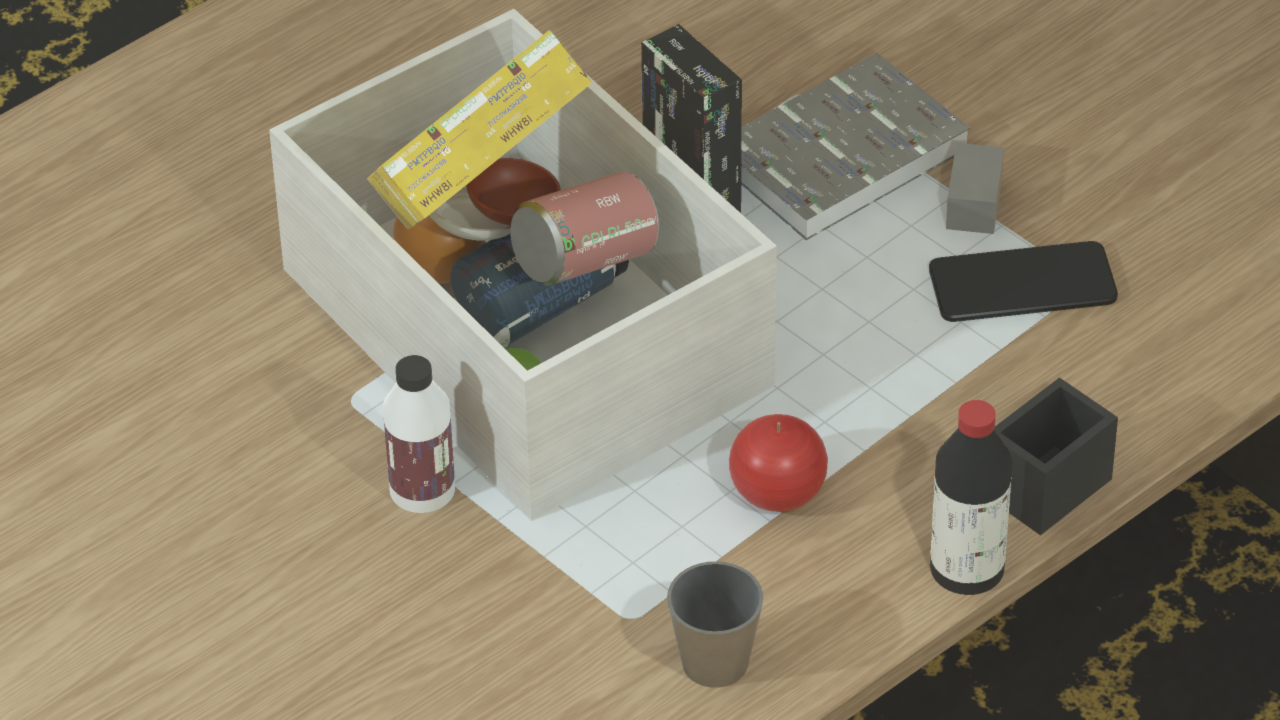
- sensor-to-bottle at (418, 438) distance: 3.5 meters
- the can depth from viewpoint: 3.6 meters
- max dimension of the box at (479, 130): 0.2 meters
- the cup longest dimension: 0.1 meters
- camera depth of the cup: 3.5 meters
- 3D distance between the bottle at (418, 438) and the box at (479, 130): 0.3 meters
